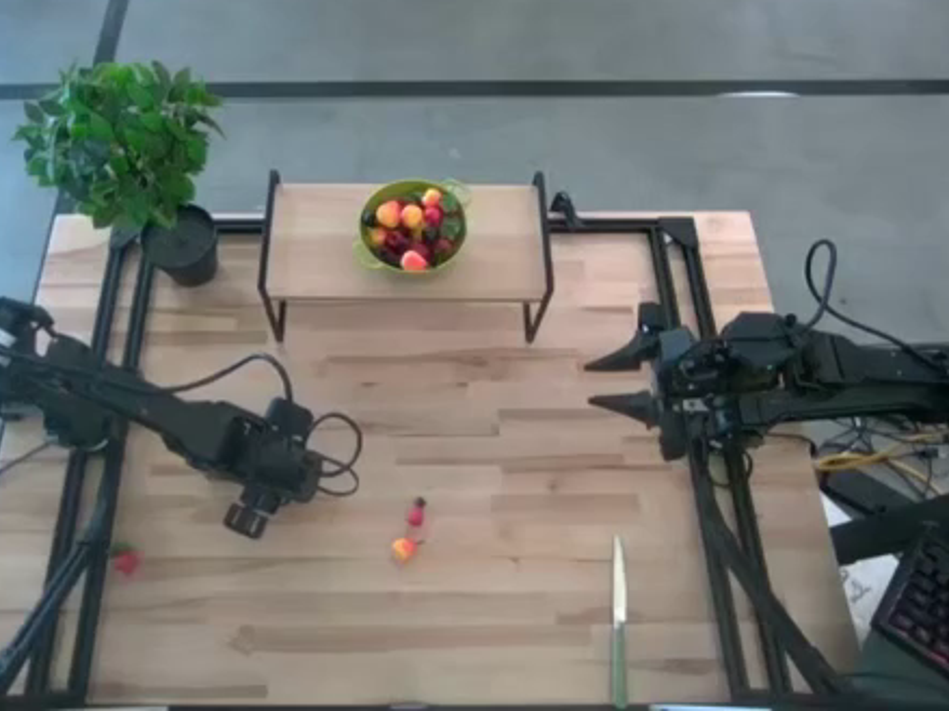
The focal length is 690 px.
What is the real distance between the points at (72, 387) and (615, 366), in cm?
61.7
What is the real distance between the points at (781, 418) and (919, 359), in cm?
16.9
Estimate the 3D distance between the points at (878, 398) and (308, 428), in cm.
74.0
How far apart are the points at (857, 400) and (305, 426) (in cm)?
71.7
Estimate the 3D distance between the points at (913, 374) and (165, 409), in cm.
83.6
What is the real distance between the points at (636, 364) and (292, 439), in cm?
46.4
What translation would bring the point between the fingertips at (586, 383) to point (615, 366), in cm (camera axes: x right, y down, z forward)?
3.7, -2.1, 0.8
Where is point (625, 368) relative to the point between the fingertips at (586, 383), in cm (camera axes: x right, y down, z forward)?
5.3, -1.8, 1.5
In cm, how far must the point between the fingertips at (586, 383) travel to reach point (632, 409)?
6.0
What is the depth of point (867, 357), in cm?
78.0
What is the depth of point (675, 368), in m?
0.76
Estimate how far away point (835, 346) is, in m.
0.77
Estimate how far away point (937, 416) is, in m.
0.85
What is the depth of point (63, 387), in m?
0.67
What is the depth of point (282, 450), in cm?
81.2
